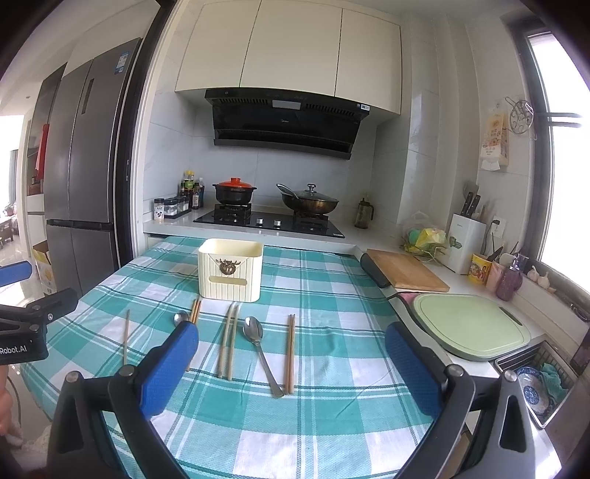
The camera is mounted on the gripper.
- In this picture, how far from the camera is pixel (208,272)? Use cm.
- Its depth is about 52.4 centimetres.
- Give the depth of pixel (437,334) relative to the camera. Use cm.
- 36.7 centimetres, roughly.
- In this picture, how far from the camera is pixel (357,196)? Use cm.
- That's 148.4 centimetres.
- Distance from pixel (226,116) to pixel (134,271)? Use cm.
- They're about 102.8 centimetres apart.
- I'd like the distance from the camera to pixel (131,179). Use cm.
- About 79.8 centimetres from the camera.
- Guess how far pixel (134,271) is from the lens. Use cm.
- Looks like 60.1 centimetres.
- How distant is pixel (357,196) from pixel (131,179)? Use cm.
- Best guess: 136.7 centimetres.
